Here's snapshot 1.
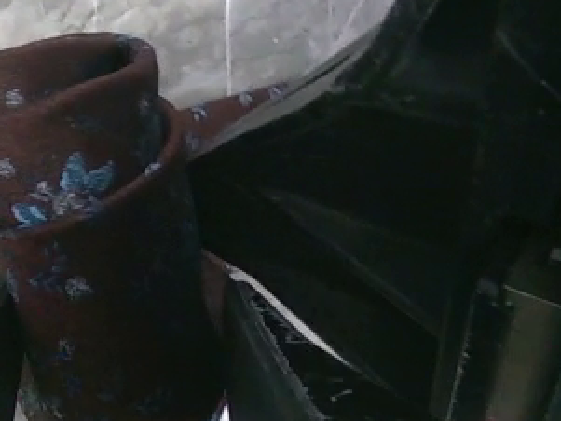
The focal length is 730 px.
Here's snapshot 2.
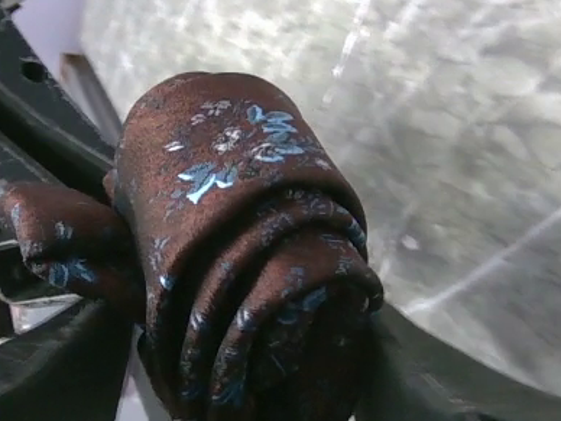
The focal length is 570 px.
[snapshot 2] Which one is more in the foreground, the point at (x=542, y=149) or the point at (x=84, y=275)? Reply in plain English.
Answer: In the comparison between the point at (x=542, y=149) and the point at (x=84, y=275), the closer to the camera is the point at (x=84, y=275).
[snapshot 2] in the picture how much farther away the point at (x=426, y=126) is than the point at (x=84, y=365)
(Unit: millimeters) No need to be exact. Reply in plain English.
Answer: The offset in depth of the point at (x=426, y=126) relative to the point at (x=84, y=365) is 125 mm.
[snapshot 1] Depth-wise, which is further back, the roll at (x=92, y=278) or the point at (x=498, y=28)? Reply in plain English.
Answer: Seen from the camera, of the roll at (x=92, y=278) and the point at (x=498, y=28) the further one is the roll at (x=92, y=278).
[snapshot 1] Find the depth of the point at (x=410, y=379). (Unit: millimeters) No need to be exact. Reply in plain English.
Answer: Along the camera's viewing axis, the point at (x=410, y=379) is 135 mm out.
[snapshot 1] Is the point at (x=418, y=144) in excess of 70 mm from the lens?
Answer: Yes
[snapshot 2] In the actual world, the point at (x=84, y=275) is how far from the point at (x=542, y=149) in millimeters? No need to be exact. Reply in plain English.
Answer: The Euclidean distance from the point at (x=84, y=275) to the point at (x=542, y=149) measures 146 mm.
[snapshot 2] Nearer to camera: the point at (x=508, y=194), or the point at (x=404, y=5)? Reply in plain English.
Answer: Looking at the point at (x=508, y=194) and the point at (x=404, y=5), what sits nearer the lens is the point at (x=508, y=194).
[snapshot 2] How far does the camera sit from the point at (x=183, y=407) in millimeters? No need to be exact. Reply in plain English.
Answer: In camera coordinates, the point at (x=183, y=407) has a depth of 108 mm.
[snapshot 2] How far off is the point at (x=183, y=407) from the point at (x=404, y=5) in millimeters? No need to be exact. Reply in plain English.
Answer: The point at (x=183, y=407) lies at a distance from the point at (x=404, y=5) of about 192 mm.
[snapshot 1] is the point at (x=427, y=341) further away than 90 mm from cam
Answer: Yes
